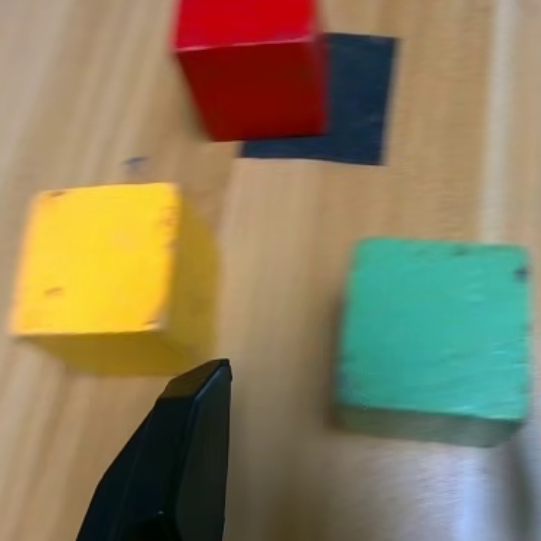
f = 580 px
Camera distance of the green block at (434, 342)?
approximately 13 cm

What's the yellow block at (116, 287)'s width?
approximately 5 cm

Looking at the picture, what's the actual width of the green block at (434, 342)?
approximately 4 cm

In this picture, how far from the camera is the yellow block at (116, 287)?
approximately 14 cm

